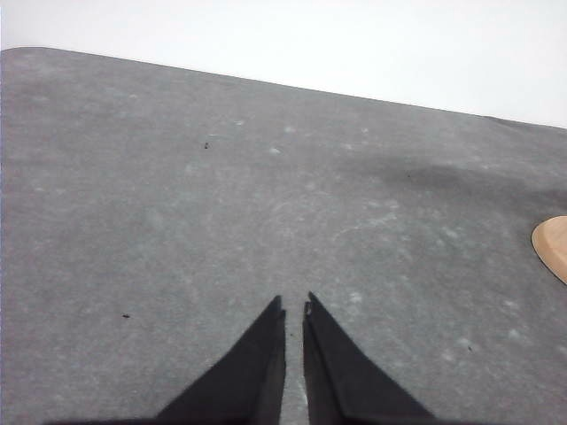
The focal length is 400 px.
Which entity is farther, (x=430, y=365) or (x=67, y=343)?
(x=430, y=365)

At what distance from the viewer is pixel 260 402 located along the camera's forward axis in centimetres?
7.4

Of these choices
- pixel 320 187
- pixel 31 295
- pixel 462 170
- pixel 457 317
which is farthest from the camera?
pixel 462 170

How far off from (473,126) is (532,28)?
17.8cm

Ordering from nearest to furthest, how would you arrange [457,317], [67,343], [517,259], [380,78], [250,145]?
[67,343]
[457,317]
[517,259]
[250,145]
[380,78]

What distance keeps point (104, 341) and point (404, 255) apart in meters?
0.235

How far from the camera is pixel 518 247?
1.262 feet

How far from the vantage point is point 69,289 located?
0.254 m

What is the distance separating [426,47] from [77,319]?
2.120 ft

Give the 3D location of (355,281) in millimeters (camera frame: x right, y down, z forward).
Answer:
(46, 53, 305)

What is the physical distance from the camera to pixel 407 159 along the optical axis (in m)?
0.515

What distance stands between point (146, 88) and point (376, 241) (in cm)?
41.1

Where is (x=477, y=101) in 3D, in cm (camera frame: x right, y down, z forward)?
(32.6, -19.7, 72.2)

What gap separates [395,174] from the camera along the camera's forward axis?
473 mm

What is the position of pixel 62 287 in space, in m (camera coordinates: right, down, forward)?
(-0.147, 0.048, 0.255)

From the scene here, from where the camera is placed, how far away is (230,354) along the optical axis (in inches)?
3.54

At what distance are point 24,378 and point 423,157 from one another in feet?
1.560

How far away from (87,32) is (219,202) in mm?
476

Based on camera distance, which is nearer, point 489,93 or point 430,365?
point 430,365

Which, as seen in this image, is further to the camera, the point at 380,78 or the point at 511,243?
the point at 380,78

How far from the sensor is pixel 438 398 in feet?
0.763

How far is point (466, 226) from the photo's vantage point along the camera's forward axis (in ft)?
1.316

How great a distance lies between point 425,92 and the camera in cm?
71.1
